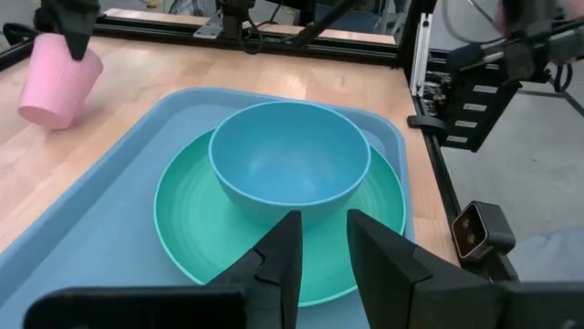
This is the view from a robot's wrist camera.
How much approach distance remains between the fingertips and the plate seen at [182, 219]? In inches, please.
About 6.6 in along the axis.
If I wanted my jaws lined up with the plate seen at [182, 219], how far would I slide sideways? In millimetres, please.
That's 125 mm left.
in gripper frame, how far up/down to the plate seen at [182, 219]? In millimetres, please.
You'd move 97 mm down.
